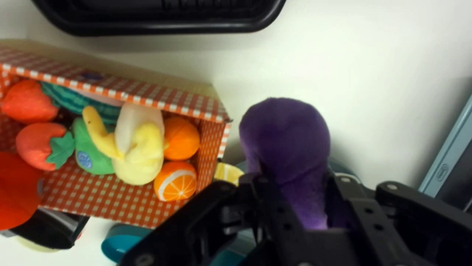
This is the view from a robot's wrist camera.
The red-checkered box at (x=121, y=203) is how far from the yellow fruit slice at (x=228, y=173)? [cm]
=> They're about 16.4 centimetres apart.
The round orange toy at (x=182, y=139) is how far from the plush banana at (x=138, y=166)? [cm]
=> They're about 6.8 centimetres apart.
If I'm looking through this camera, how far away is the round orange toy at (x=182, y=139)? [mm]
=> Roughly 326 millimetres from the viewpoint.
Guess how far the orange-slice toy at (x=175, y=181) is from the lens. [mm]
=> Close to 323 millimetres.
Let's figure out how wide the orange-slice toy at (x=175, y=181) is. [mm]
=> Probably around 51 millimetres.
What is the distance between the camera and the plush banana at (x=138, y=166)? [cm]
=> Looks like 27.4 centimetres.
